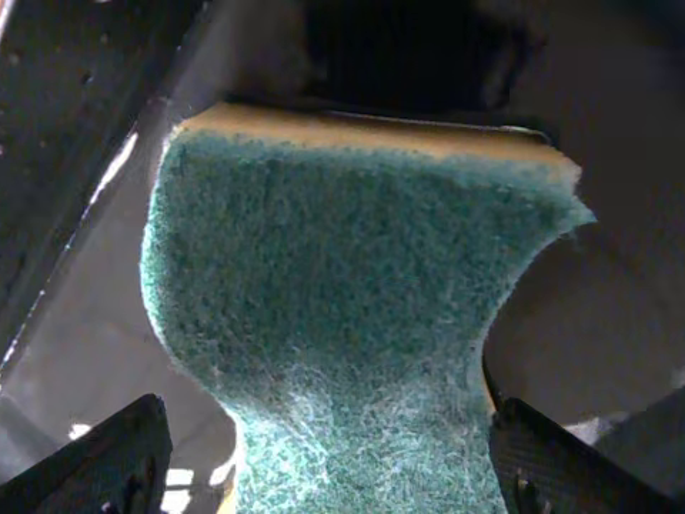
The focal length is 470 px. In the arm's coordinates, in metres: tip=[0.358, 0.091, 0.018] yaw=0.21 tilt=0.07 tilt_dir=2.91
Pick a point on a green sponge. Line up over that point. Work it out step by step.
Green sponge: at (341, 286)
Where the gripper would land: (325, 421)
Offset right in the picture: about 0.003 m
Offset up in the picture: about 0.033 m
Picture right, in the arm's axes = (cos(yaw), sin(yaw)) = (cos(0.21), sin(0.21)) = (0.978, 0.208)
Picture up, in the arm's axes = (-sin(yaw), cos(yaw)) = (-0.208, 0.978)
Move = offset right * picture right + offset up * picture up = 0.003 * (0.978, 0.208) + 0.033 * (-0.208, 0.978) = (-0.004, 0.033) m
Goal = tip + move = (0.358, 0.091) + (-0.004, 0.033) = (0.354, 0.124) m
Distance to move = sqrt((-0.004)^2 + 0.033^2) = 0.033 m
Already lined up (within 0.02 m)? 0.033 >= 0.02, so no
